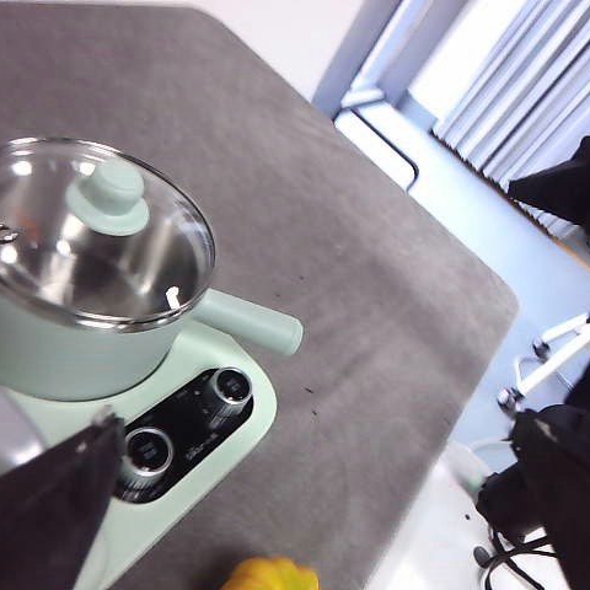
<question>Suppose the lens faces north horizontally: is the lid more to the west or east of the image centre?
A: west
B: east</question>
<answer>A</answer>
<question>Placing cropped thumbnails of the lid and the handle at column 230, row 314 side by side in their original left-to-right order, which would be at the left end, the lid or the handle?
A: the handle
B: the lid</question>
<answer>B</answer>
